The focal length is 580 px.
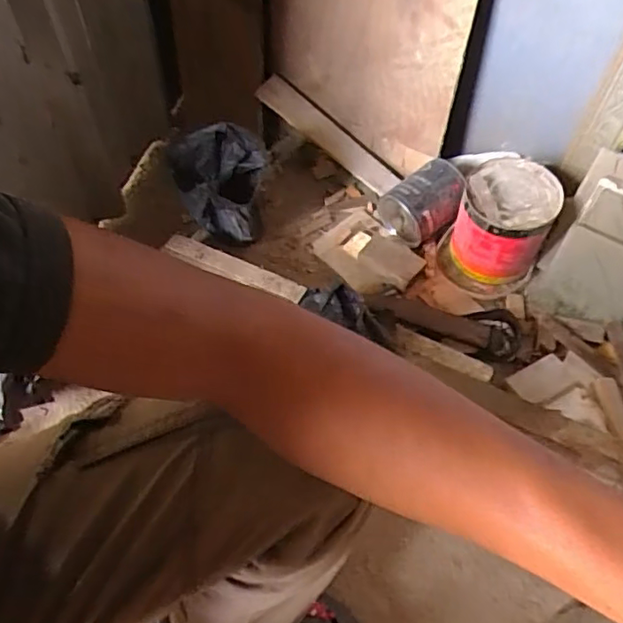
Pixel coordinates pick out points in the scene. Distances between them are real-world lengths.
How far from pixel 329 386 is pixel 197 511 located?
13.5 cm

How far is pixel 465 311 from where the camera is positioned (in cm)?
99.9

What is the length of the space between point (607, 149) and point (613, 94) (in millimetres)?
80

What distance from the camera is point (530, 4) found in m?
0.905

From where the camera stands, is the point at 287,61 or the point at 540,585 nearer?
the point at 540,585

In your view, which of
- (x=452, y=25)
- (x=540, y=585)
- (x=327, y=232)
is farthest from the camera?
(x=327, y=232)

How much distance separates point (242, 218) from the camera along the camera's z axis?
3.070 ft

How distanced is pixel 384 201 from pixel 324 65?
11.47 inches

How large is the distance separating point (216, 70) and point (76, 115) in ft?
1.177

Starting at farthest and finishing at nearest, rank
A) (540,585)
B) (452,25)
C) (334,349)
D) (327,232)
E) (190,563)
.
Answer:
(327,232) > (452,25) > (540,585) > (190,563) > (334,349)

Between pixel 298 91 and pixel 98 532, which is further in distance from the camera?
pixel 298 91

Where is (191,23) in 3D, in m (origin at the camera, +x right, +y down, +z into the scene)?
(-0.240, -0.576, 1.152)

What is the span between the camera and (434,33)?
0.922m

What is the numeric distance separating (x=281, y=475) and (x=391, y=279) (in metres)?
0.685

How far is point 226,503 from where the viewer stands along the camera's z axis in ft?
1.138

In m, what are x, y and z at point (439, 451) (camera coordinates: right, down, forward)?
(0.062, 0.068, 0.279)

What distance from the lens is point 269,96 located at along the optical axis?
1171 millimetres

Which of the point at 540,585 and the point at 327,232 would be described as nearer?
the point at 540,585

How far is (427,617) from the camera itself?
0.742m

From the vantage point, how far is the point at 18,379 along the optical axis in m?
0.789

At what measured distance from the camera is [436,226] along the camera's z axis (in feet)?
3.259

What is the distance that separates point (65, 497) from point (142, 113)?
3.594ft

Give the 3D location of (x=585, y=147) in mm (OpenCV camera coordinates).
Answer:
(456, -273, 958)
